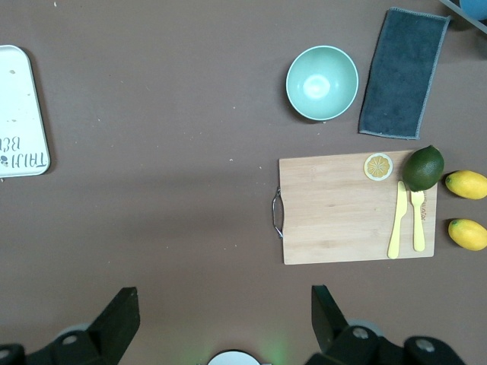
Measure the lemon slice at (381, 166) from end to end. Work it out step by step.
Real size ≈ 5.9 cm
Edge pixels: (364, 166), (392, 166)
Size in the image = 392 - 364 = 28 px
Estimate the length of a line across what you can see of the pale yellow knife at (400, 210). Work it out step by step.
Real size ≈ 16.3 cm
Edge pixels: (393, 258), (404, 184)
Size in the image = sqrt((404 - 393)^2 + (258 - 184)^2) = 75 px
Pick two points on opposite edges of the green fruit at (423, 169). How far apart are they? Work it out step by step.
Real size ≈ 6.7 cm
Edge pixels: (410, 156), (436, 182)
Size in the image = sqrt((436 - 410)^2 + (182 - 156)^2) = 37 px
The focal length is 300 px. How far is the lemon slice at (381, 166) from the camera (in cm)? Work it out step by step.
Distance = focal length * real size / size in the image = 300 * 5.9 / 28 = 63.2 cm
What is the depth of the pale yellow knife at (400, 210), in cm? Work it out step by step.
Distance = focal length * real size / size in the image = 300 * 16.3 / 75 = 65.2 cm
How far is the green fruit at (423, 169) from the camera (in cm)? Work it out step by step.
Distance = focal length * real size / size in the image = 300 * 6.7 / 37 = 54.3 cm
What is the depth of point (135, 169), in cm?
63.4
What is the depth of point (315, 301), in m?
0.139
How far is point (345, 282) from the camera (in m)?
0.666
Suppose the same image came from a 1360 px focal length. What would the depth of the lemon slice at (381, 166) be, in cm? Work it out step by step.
Distance = focal length * real size / size in the image = 1360 * 5.9 / 28 = 286.6 cm
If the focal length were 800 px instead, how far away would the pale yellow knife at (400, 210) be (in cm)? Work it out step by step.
Distance = focal length * real size / size in the image = 800 * 16.3 / 75 = 173.9 cm
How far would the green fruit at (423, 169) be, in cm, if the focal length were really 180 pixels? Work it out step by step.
Distance = focal length * real size / size in the image = 180 * 6.7 / 37 = 32.6 cm
